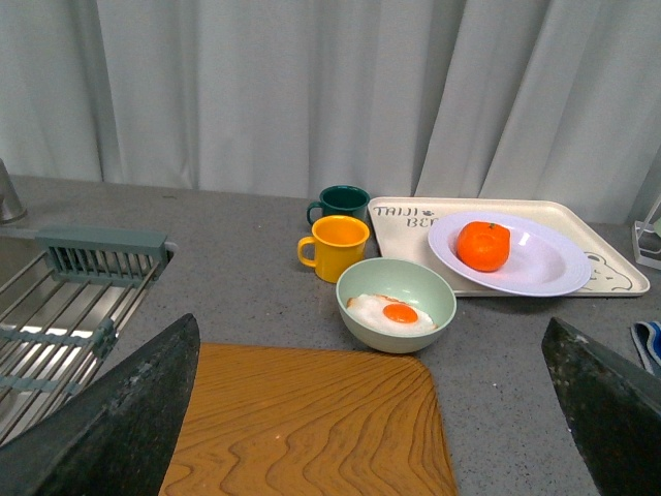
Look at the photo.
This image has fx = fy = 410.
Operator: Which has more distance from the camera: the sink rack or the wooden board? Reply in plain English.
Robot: I'd go with the sink rack.
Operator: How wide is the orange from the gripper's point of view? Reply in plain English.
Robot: About 7.4 centimeters across.
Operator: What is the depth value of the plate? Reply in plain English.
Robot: Approximately 60.6 centimeters.
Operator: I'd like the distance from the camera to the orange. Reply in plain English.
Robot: That's 56.6 centimeters.
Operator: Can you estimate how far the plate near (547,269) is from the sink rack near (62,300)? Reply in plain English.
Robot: Looks like 72.1 centimeters.
